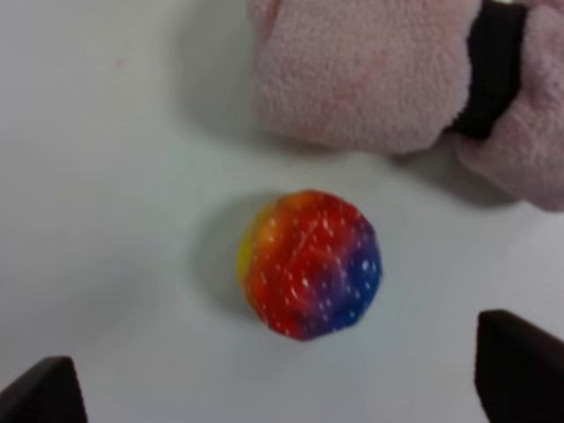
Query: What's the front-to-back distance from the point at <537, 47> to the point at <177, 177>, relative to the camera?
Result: 0.081 m
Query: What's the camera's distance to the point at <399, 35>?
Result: 0.204 m
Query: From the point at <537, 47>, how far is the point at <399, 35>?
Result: 0.056 m
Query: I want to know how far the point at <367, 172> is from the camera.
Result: 0.292 m
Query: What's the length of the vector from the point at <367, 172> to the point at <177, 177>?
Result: 0.103 m
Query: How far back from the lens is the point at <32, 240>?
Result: 0.296 m
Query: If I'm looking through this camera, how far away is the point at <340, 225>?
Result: 0.239 m
